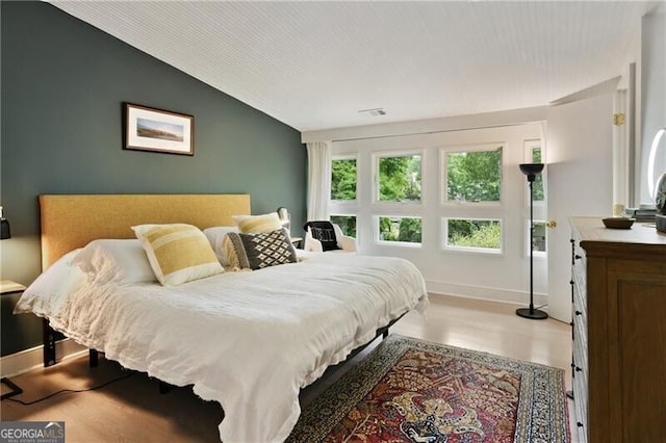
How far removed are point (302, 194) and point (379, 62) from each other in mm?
2815

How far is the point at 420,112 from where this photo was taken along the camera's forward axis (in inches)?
182

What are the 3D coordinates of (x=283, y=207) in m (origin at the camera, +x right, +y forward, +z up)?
(-0.72, 5.45, 0.20)

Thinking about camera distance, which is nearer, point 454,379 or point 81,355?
point 454,379

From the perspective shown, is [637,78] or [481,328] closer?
[637,78]

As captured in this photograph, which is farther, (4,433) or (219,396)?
(4,433)

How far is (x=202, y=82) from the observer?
13.6 feet

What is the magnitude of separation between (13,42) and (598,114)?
489 cm

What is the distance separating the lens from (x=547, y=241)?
4.03 m

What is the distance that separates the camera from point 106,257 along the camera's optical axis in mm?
2650

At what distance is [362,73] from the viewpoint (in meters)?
3.62

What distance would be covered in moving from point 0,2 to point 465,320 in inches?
185

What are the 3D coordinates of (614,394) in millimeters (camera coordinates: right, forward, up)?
(837, 1113, -515)

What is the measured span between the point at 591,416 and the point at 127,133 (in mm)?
3785

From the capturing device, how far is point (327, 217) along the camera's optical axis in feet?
18.4

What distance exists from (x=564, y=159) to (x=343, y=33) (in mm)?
2593

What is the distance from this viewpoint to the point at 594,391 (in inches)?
44.8

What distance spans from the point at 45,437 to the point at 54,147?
6.81ft

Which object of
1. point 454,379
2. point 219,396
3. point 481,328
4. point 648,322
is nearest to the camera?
point 648,322

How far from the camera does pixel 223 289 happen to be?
245cm

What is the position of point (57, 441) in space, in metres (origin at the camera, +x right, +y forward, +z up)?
(-1.48, 2.01, -1.18)

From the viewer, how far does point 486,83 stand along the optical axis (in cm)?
364

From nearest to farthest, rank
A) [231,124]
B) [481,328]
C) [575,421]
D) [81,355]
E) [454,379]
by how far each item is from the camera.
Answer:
[575,421], [454,379], [81,355], [481,328], [231,124]
